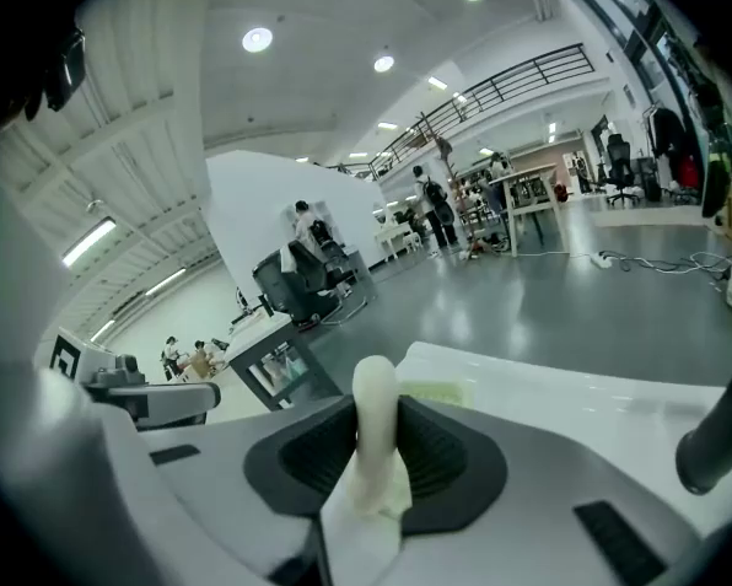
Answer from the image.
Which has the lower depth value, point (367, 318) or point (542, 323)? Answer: Point (542, 323)
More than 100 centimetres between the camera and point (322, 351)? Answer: Yep
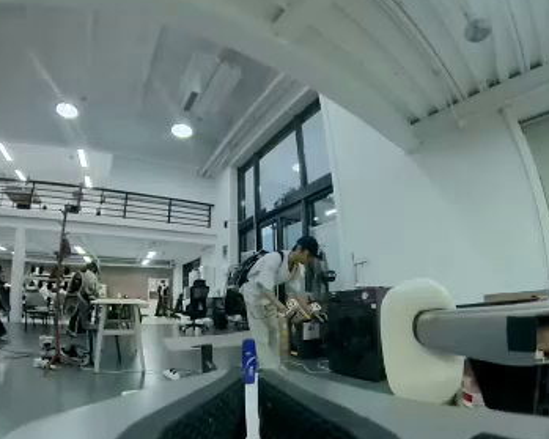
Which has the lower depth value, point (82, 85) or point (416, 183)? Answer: Point (416, 183)
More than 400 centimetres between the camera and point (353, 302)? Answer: Nope
